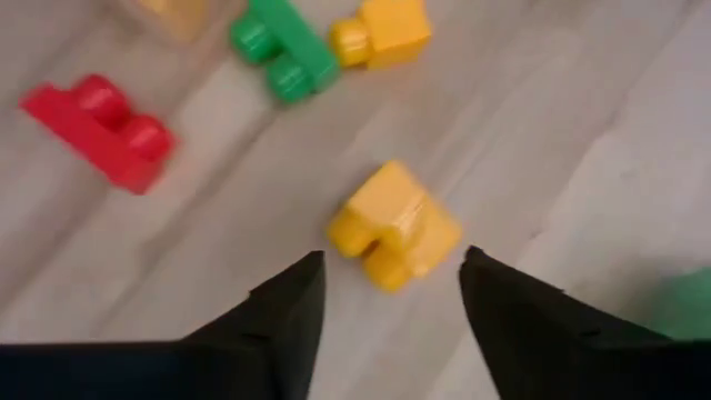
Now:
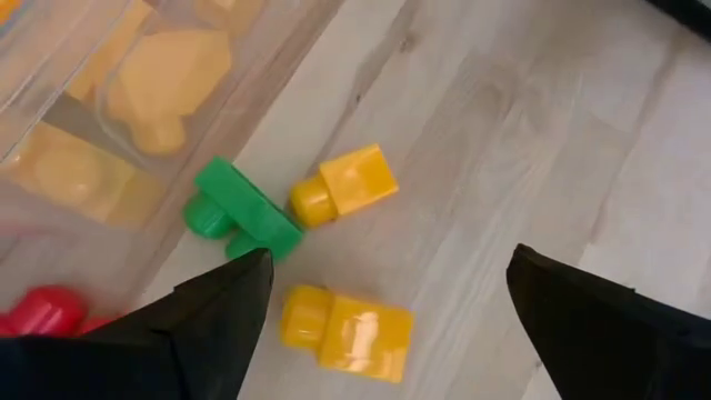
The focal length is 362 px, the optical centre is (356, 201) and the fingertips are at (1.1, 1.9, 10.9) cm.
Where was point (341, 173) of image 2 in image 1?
[381, 13]
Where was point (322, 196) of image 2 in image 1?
[361, 35]
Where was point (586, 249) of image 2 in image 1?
[599, 139]
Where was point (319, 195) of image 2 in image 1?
[358, 34]
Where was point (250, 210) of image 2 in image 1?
[294, 32]
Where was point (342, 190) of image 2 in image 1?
[380, 29]
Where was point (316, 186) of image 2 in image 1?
[356, 23]
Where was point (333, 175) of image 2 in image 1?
[374, 13]
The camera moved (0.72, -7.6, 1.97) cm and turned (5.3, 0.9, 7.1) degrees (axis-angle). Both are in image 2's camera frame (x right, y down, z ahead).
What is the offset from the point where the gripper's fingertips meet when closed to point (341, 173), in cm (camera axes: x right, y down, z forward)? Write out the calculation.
In image 1: (381, 13)
Lens distortion: small
With the camera's turn undone = (381, 13) rotated by (-5.3, -0.9, -7.1) degrees = (354, 52)
Shift in y = 52 − 173 = -121 px
Pixels from centre = 52 − 201 = -149 px
Depth = (focal length × move down − pixels from centre × move ahead) / shift = (362 × (-7.6) − (-149) × 1.97) / (-121) = (-2751.2 − (-293.53)) / (-121) = -2457.67 / (-121) = 20.3 cm
Right of the camera = (x − centre x) × depth / focal length = (341 − 356) × 20.3 / 362 = -0.8 cm
Down from the camera = (y − centre y) × depth / focal length = (173 − 201) × 20.3 / 362 = -1.6 cm
Offset = (right, down, depth) − fingertips = (-0.8, -1.6, 20.3) − (1.1, 1.9, 10.9) = (-1.9, -3.5, 9.4) cm
If I closed now, would that point be between the fingertips? no
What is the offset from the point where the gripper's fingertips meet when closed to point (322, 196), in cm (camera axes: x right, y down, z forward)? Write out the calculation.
In image 1: (361, 35)
Lens distortion: small
With the camera's turn undone = (361, 35) rotated by (-5.3, -0.9, -7.1) degrees = (337, 75)
Shift in y = 75 − 196 = -121 px
Pixels from centre = 75 − 201 = -126 px
Depth = (focal length × move down − pixels from centre × move ahead) / shift = (362 × (-7.6) − (-126) × 1.97) / (-121) = (-2751.2 − (-248.22)) / (-121) = -2502.98 / (-121) = 20.7 cm
Right of the camera = (x − centre x) × depth / focal length = (322 − 356) × 20.7 / 362 = -1.9 cm
Down from the camera = (y − centre y) × depth / focal length = (196 − 201) × 20.7 / 362 = -0.3 cm
Offset = (right, down, depth) − fingertips = (-1.9, -0.3, 20.7) − (1.1, 1.9, 10.9) = (-3.0, -2.2, 9.8) cm
If I closed now, would that point be between the fingertips? no
